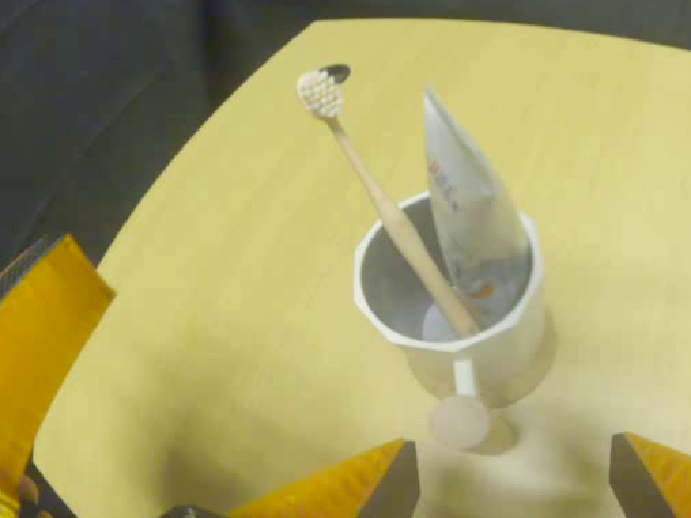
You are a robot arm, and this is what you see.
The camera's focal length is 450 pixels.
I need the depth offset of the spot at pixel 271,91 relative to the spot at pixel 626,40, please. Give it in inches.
6.2 inches more distance.
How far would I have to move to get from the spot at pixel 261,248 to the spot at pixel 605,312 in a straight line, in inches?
Around 10.2 inches.
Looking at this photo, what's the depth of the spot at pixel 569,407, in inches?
It's about 8.0 inches away.
